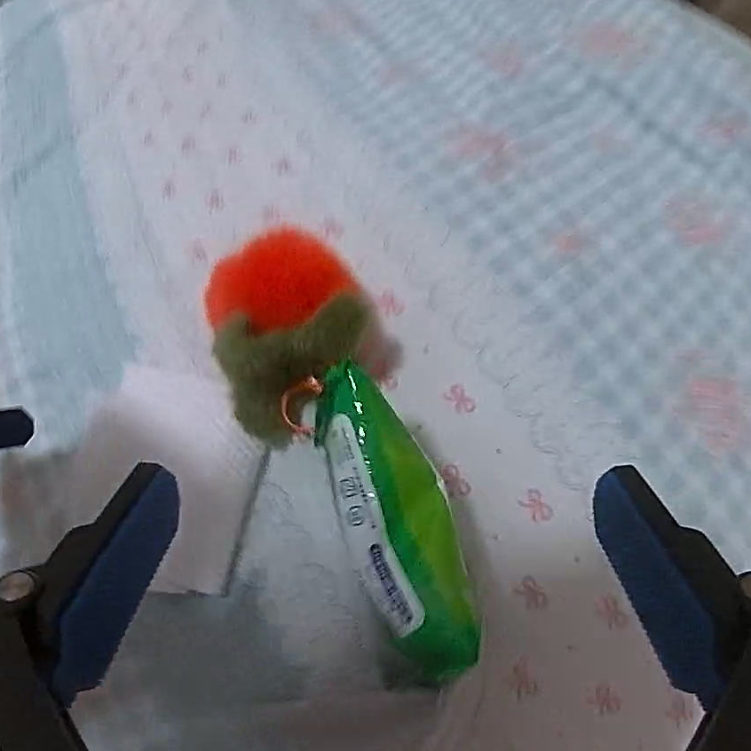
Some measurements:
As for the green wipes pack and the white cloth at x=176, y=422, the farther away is the white cloth.
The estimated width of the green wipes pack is 35 mm.
